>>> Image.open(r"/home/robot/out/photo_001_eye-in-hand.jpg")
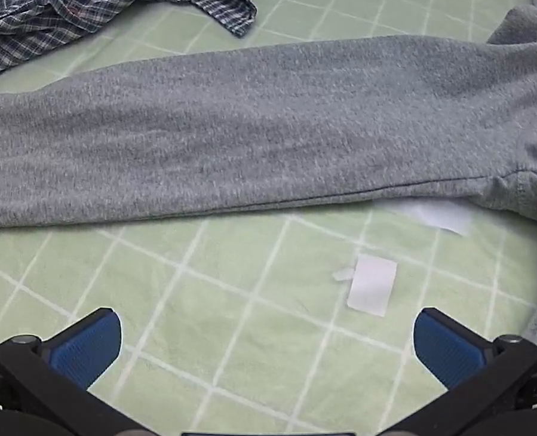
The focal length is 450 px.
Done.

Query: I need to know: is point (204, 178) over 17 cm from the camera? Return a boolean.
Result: true
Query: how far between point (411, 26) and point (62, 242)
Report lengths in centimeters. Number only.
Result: 28.9
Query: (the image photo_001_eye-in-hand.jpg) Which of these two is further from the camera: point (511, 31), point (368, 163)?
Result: point (511, 31)
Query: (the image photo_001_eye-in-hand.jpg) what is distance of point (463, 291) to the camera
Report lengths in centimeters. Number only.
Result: 20.7
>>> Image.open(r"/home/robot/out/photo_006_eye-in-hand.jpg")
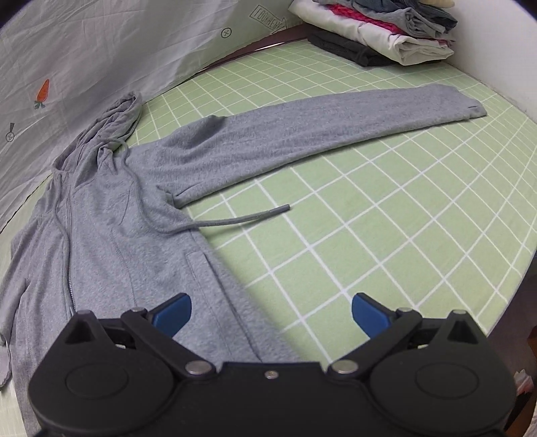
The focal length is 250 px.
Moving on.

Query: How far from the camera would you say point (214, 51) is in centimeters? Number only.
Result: 44.4
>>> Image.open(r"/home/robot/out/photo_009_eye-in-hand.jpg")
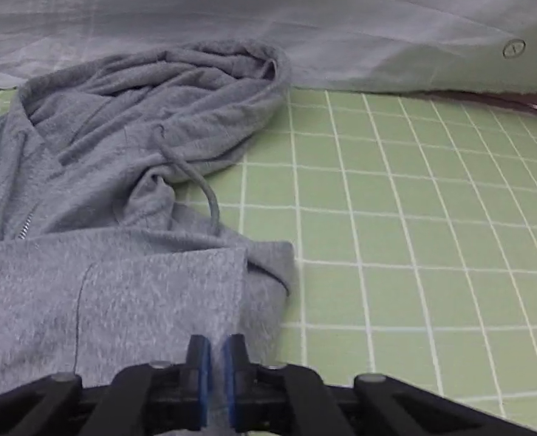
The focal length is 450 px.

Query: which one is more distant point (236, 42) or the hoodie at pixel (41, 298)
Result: point (236, 42)
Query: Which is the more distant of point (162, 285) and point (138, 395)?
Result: point (162, 285)
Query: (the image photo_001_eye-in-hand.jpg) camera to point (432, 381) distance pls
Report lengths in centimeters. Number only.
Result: 18.5
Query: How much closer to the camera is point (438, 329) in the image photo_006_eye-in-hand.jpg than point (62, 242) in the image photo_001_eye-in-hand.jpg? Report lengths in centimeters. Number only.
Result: 14.8
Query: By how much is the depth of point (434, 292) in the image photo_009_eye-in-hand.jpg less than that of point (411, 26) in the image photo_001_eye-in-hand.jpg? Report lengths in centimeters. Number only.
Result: 4.4
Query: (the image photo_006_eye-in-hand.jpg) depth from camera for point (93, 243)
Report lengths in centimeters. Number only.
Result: 23.9
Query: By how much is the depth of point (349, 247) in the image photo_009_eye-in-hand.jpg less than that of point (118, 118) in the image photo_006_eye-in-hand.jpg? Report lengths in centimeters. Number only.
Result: 6.9
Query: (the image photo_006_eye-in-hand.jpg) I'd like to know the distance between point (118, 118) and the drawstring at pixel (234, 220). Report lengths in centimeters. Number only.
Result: 34.8
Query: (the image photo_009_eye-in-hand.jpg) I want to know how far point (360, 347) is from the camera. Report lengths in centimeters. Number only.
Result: 23.8
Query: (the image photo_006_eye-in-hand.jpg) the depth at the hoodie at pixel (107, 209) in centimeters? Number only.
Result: 26.7
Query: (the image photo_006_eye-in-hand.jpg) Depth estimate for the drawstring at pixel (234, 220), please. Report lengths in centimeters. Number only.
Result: 22.2
